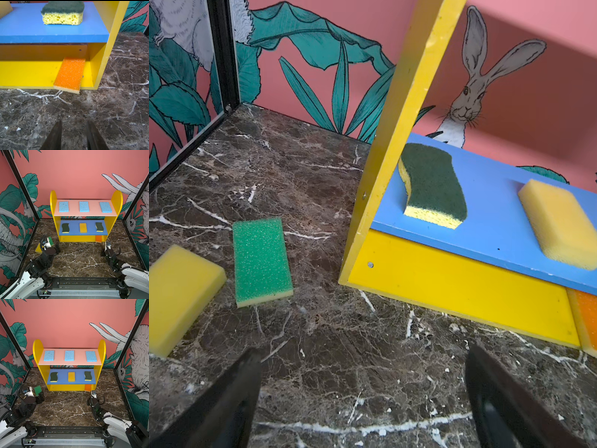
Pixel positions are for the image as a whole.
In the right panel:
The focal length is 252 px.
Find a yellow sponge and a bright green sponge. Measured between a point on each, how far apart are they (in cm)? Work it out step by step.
Yellow sponge: at (163, 296), depth ≈ 27.7 cm
Bright green sponge: at (261, 262), depth ≈ 34.1 cm
Gap in the image plane ≈ 8.5 cm
Depth gap = 34.1 − 27.7 = 6.4 cm
Total distance = √(gap in the image plane² + depth gap²) = √(8.5² + 6.4²) = 10.6 cm
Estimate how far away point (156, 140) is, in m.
0.45
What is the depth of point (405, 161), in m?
0.32
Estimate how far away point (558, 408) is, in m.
0.34
